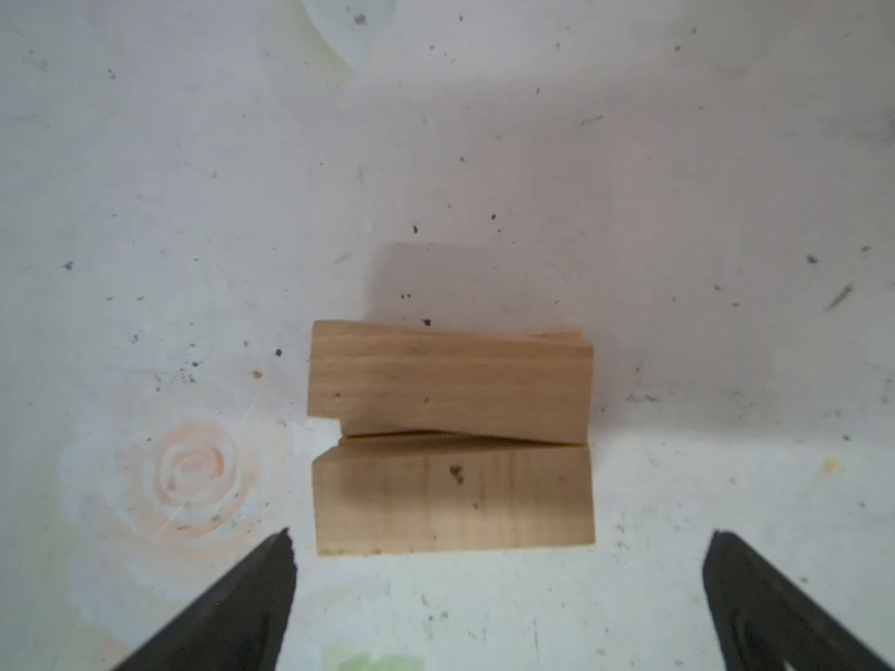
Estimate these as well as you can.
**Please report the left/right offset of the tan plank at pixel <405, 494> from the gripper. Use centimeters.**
2.4 centimeters to the left

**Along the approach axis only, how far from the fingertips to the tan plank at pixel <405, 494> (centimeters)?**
1.9 centimeters

